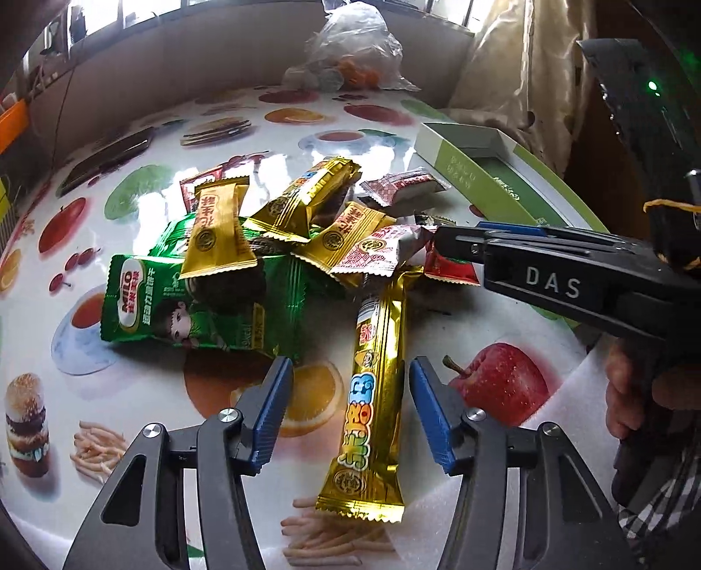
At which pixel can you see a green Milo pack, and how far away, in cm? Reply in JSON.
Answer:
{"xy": [188, 302], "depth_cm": 11.8}

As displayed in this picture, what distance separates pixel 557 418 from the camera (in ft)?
0.382

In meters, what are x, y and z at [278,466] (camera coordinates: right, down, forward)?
(-0.031, 0.077, 0.101)

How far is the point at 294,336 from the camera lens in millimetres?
128

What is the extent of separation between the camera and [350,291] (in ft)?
0.480

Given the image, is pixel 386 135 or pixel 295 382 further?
pixel 386 135

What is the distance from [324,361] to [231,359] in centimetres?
4.7

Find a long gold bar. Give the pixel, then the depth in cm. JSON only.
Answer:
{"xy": [372, 394], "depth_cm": 10.3}

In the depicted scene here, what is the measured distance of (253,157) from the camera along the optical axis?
22.5 centimetres

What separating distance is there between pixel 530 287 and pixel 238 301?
0.121 meters

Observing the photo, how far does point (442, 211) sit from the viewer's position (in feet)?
0.680

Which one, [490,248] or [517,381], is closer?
[490,248]

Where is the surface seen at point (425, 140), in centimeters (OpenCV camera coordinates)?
(8.0, -15.9, 23.9)

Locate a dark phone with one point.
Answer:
[104,158]

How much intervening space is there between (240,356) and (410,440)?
0.307 ft

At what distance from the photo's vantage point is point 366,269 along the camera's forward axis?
0.406 feet

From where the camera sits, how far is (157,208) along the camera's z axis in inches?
6.99

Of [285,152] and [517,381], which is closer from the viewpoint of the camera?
[517,381]

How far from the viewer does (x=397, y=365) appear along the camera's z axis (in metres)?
0.110

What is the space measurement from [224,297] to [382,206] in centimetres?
13.5
